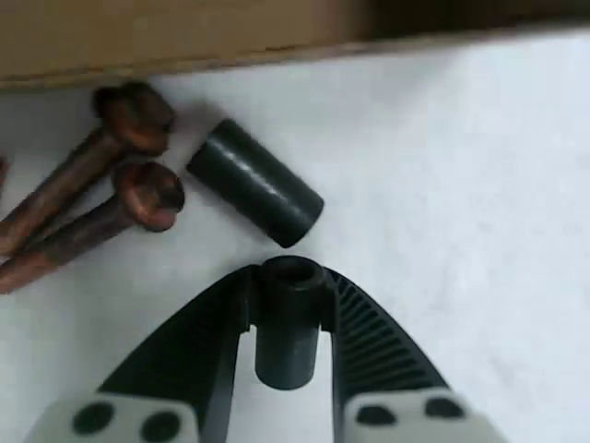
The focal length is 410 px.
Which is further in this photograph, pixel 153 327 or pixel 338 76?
pixel 153 327

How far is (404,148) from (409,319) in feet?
0.188

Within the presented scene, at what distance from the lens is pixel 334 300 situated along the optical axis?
11.8cm

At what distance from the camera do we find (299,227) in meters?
0.118

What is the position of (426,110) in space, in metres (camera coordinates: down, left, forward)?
(-0.029, -0.032, 0.110)

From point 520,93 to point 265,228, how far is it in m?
0.076

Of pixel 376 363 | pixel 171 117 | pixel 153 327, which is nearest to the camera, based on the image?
pixel 376 363

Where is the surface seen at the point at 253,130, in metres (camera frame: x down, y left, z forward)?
(-0.025, 0.014, 0.115)

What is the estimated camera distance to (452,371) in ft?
0.472

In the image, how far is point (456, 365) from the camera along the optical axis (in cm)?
14.3

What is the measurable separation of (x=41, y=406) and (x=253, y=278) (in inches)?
4.22

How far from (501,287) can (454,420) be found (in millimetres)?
67

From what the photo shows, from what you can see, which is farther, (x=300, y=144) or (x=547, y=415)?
(x=547, y=415)

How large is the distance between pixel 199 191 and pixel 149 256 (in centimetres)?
2.8

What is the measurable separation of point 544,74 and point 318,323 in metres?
0.091

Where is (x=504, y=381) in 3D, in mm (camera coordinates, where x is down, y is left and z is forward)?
(55, -70, 145)

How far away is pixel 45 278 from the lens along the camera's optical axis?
0.451 feet

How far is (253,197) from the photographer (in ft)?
0.373

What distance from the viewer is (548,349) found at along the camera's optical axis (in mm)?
139

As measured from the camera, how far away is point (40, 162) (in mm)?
121

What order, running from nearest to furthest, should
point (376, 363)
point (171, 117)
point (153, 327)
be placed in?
point (376, 363) → point (171, 117) → point (153, 327)

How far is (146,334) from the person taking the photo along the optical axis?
0.145 metres

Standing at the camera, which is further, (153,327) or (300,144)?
(153,327)
